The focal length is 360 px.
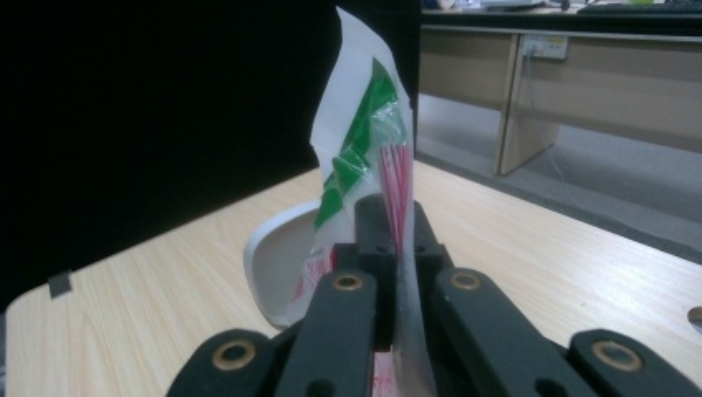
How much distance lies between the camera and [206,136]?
1.957ft

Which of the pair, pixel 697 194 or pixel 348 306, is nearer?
pixel 348 306

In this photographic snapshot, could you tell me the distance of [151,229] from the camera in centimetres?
58.8

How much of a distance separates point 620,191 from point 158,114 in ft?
6.589

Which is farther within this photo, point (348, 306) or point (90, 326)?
point (90, 326)

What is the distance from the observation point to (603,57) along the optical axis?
1379 mm

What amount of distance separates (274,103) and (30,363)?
48.3 centimetres

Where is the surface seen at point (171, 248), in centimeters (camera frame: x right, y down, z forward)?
(-24.2, 6.8, 48.5)

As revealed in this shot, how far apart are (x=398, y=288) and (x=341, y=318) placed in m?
0.023

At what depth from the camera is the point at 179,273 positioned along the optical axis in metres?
0.443

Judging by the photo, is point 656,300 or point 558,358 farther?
point 656,300

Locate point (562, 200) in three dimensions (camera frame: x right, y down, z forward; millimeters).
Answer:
(1012, 11, 1713)

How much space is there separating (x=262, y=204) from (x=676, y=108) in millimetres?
1542

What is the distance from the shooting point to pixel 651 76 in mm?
1306

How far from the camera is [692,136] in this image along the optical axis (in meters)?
1.297

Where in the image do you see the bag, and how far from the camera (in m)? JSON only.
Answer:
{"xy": [365, 149], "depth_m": 0.122}

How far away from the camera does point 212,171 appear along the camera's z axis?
0.628 meters

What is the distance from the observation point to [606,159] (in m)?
2.005
